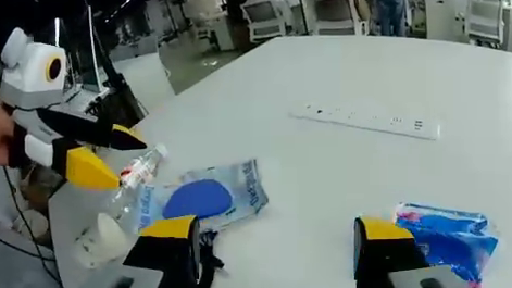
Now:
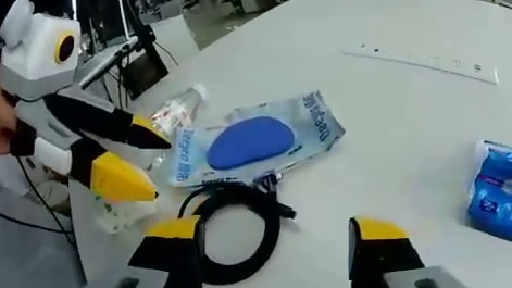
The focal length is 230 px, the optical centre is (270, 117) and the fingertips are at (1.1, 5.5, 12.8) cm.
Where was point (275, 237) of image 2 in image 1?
[209, 281]
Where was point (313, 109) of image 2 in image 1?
[249, 176]
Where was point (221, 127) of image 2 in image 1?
[175, 186]
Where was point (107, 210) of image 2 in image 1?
[84, 249]
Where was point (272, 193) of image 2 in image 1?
[209, 247]
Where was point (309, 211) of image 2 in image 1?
[237, 264]
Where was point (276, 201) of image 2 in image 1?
[211, 254]
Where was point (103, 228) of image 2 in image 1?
[82, 263]
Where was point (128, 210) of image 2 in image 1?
[102, 251]
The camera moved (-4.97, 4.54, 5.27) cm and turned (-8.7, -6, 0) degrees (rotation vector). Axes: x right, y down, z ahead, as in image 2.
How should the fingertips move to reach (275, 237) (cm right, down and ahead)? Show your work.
Match in image 1: (209, 281)
Lens distortion: too large to triangulate
Depth by eye ≈ 18.1 cm
Right of the camera ≈ 0.4 cm
Down from the camera ≈ 10.5 cm
Offset = (right, down, depth) − fingertips = (0.4, 10.5, 18.1) − (1.1, 5.5, 12.8) = (-0.7, 5.0, 5.3) cm
If I closed now, would that point be between the fingertips? no
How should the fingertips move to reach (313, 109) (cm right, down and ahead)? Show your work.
Match in image 1: (249, 176)
Lens distortion: small
Without the rotation = (249, 176) rotated by (8.7, 6, 0) degrees = (273, 140)
Shift in x = 273 − 313 = -40 px
Pixels from centre = 273 − 270 = 3 px
Depth = (focal length × move right − pixels from centre × move ahead) ÷ shift = (230 × (-4.97) − 3 × 5.27) ÷ (-40) = (-1143.1 − 15.81) ÷ (-40) = -1158.91 ÷ (-40) = 29.0 cm
Right of the camera = (x − centre x) × depth ÷ focal length = (313 − 270) × 29.0 ÷ 230 = 5.4 cm
Down from the camera = (y − centre y) × depth ÷ focal length = (109 − 117) × 29.0 ÷ 230 = -1.0 cm
Offset = (right, down, depth) − fingertips = (5.4, -1.0, 29.0) − (1.1, 5.5, 12.8) = (4.3, -6.5, 16.2) cm
If I closed now, would that point be between the fingertips? no
